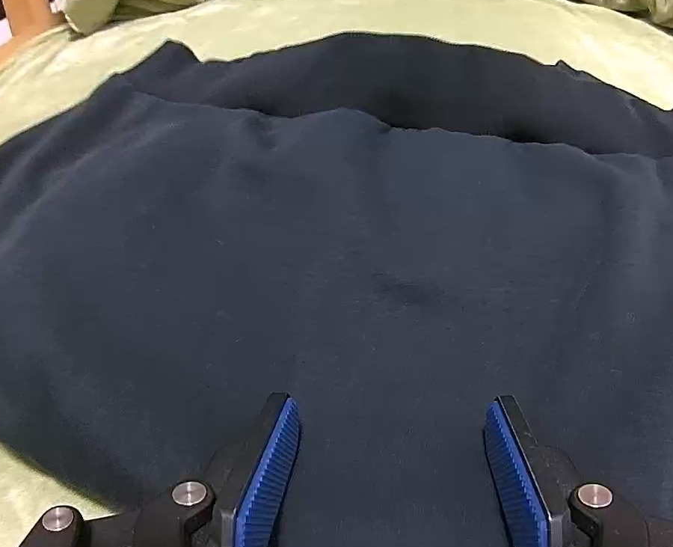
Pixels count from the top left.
**Question:** Estimate how far from the lens the spot at [270, 153] is. Tell me briefly.
**Answer:** It's roughly 20.4 centimeters from the lens.

**Question:** How far off is the dark navy garment located at [383, 289] from the spot at [555, 426]? Tell me briefly.
**Answer:** Approximately 7.1 centimeters.

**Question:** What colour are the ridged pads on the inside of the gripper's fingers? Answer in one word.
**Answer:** Blue

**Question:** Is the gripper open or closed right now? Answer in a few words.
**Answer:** It is open

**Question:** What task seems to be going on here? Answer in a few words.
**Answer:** Handling or folding cloth

